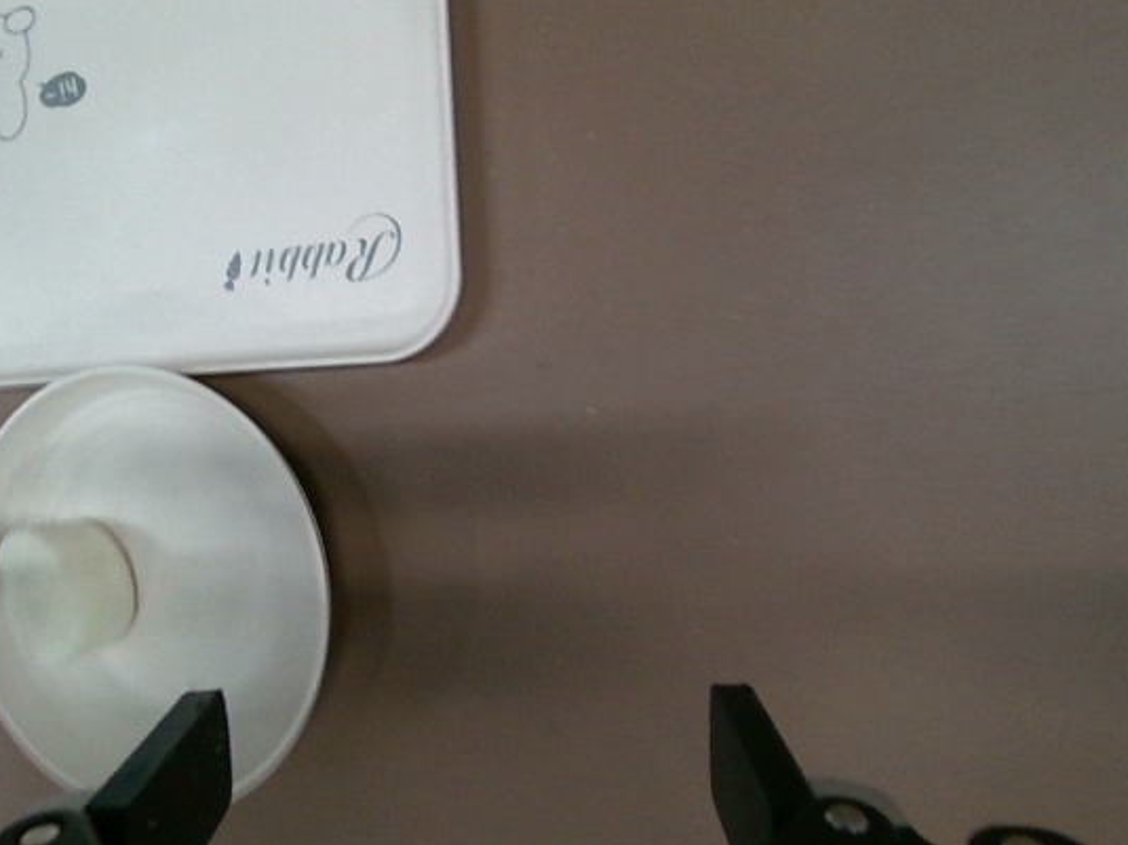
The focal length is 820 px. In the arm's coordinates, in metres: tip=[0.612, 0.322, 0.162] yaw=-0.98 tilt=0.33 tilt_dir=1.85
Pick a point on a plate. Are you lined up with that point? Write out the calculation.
Plate: at (142, 452)
Spot straight below the gripper: (620, 550)
Offset right in the picture ≈ -0.222 m
Offset up in the picture ≈ 0.037 m
Picture right, in the arm's axes = (cos(yaw), sin(yaw)) = (cos(-0.98), sin(-0.98)) = (0.557, -0.830)
Picture up, in the arm's axes = (-sin(yaw), cos(yaw)) = (0.830, 0.557)
Move = offset right · picture right + offset up · picture up = -0.222 · (0.557, -0.830) + 0.037 · (0.830, 0.557) = (-0.093, 0.205) m
New position = tip + move = (0.612, 0.322) + (-0.093, 0.205) = (0.519, 0.527) m
Distance to move = √((-0.093)² + 0.205²) = 0.225 m
Lined up (within 0.02 m)? 0.225 ≥ 0.02, so no
